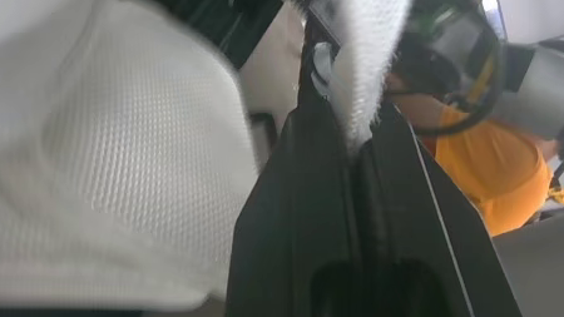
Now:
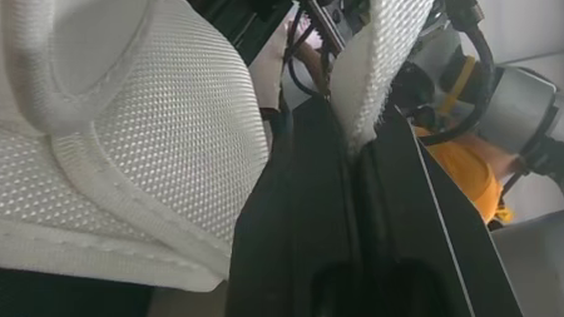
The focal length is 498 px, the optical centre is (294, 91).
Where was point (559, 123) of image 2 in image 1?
out of view
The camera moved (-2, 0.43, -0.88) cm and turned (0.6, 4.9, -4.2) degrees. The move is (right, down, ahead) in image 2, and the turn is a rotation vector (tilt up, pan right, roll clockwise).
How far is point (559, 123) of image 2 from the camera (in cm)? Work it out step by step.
Match in image 1: out of view, so can't triangulate
Depth by eye ≈ 36.4 cm
